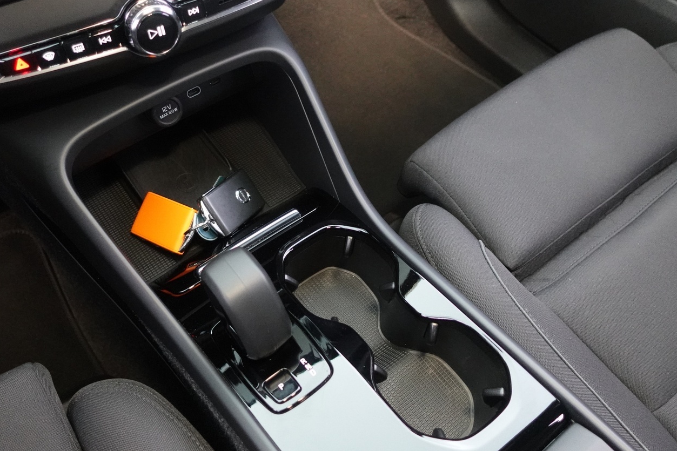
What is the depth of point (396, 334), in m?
0.426
